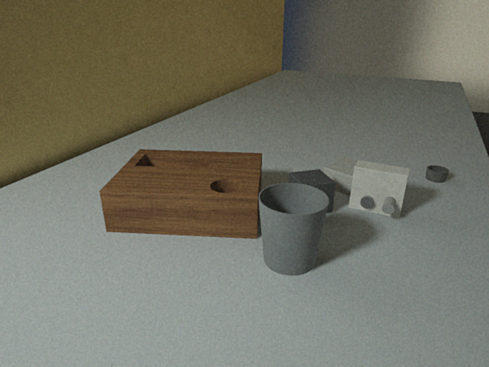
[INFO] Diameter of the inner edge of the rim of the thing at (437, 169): 2.7 centimetres
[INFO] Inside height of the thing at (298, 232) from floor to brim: 7.5 centimetres
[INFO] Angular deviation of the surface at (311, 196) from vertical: 6 degrees
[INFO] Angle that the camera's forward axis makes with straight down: 65 degrees
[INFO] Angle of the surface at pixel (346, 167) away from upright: 90 degrees
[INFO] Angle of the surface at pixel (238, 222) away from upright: 0 degrees
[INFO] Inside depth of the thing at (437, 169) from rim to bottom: 1.3 centimetres
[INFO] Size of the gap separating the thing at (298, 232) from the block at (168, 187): 2.0 centimetres
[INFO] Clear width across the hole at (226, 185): 4.1 centimetres
